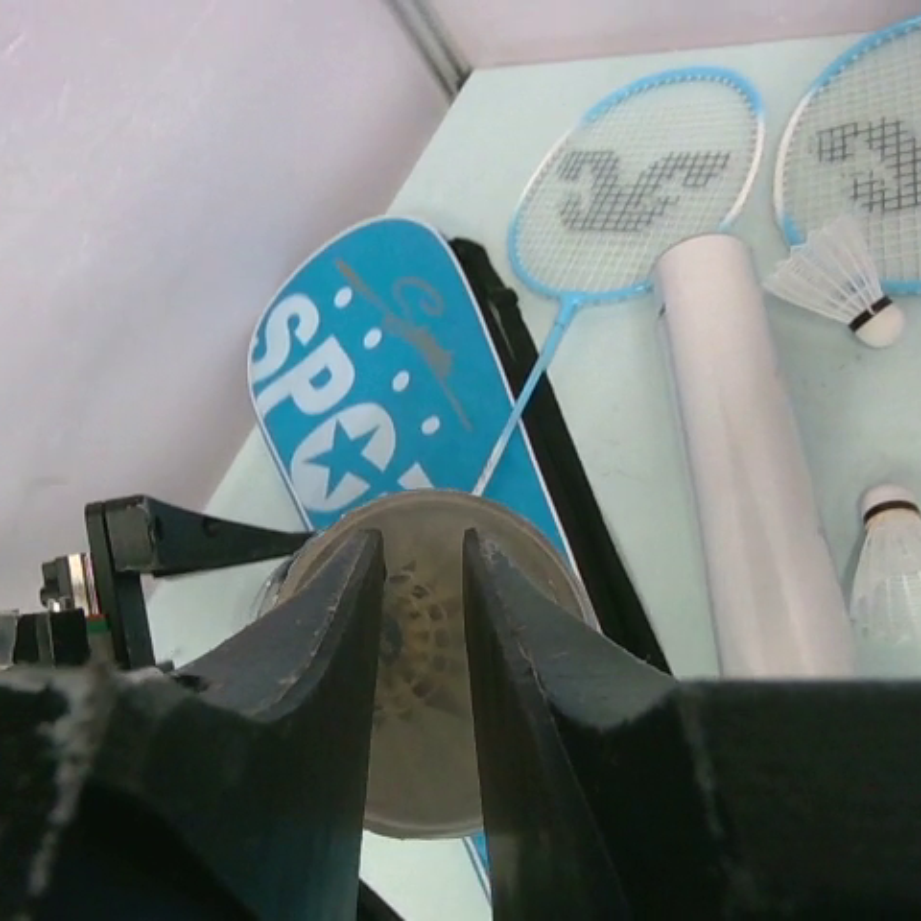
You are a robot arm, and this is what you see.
Would nudging the white tube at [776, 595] a little to the right in the camera's view make the gap between the white tube and the gripper smaller or larger? larger
Which half of the photo could be discarded by mistake without losing the white shuttlecock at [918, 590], right or left? left
If the white shuttlecock tows the white tube behind it, which way is the pair heading in the image, right or left? right
